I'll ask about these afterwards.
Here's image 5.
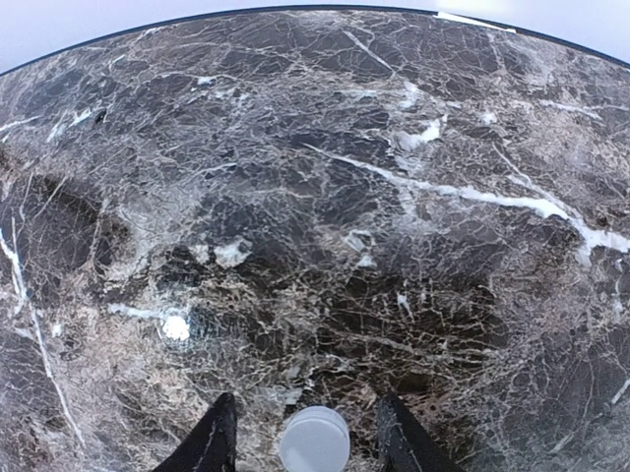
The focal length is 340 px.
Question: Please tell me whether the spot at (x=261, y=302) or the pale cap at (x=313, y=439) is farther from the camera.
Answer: The spot at (x=261, y=302) sits farther back.

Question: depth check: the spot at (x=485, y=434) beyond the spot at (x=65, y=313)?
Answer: no

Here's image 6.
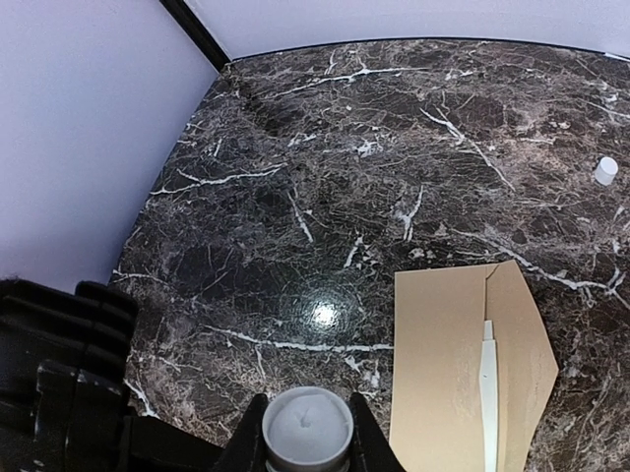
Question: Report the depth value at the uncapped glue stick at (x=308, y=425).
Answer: Roughly 71 millimetres from the viewpoint.

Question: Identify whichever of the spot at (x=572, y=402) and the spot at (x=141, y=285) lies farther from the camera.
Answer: It's the spot at (x=141, y=285).

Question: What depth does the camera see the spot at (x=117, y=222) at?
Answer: I'd estimate 570 millimetres.

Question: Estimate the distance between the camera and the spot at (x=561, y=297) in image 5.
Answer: It's about 118 millimetres away.

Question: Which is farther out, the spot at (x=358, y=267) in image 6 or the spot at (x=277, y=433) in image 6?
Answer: The spot at (x=358, y=267) in image 6, it's more distant.

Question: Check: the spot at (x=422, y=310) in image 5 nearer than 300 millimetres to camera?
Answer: yes

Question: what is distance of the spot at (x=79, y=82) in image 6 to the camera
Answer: About 456 millimetres from the camera.

